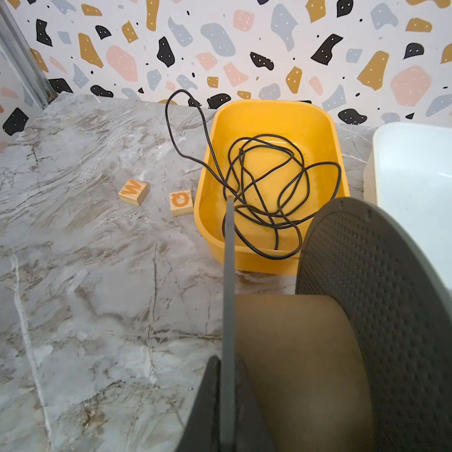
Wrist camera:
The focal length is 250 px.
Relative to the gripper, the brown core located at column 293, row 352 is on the right.
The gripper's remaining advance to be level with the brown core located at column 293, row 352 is 1.7 centimeters.
